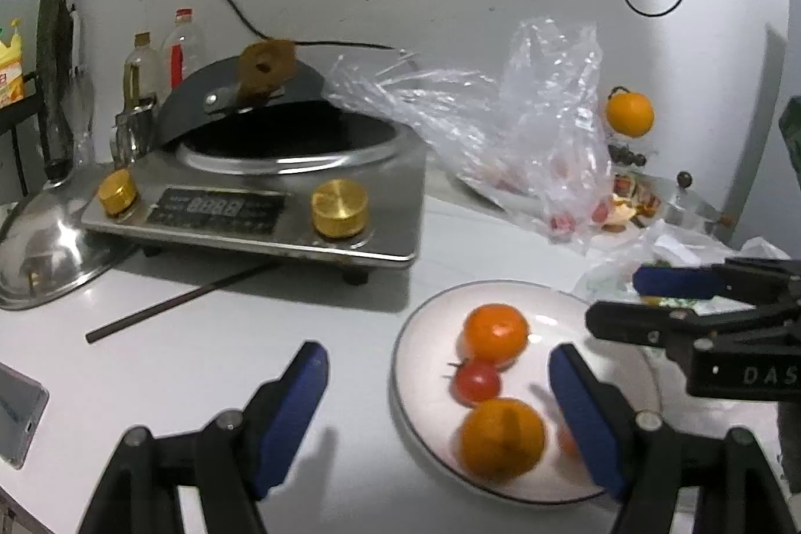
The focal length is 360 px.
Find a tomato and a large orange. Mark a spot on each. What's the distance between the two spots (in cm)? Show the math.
Tomato: pixel (478, 383), depth ≈ 19.4 cm
Large orange: pixel (503, 433), depth ≈ 14.7 cm
Gap in the image plane ≈ 1.1 cm
Depth gap = 19.4 − 14.7 = 4.7 cm
Straight-line distance = √(gap in the image plane² + depth gap²) = √(1.1² + 4.7²) = 4.8 cm
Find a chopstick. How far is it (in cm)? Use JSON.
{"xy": [182, 299], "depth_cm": 24.4}
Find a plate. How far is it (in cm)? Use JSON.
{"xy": [426, 346], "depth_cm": 22.5}
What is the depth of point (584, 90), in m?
0.393
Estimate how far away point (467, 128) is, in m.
0.447
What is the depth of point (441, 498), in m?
0.157
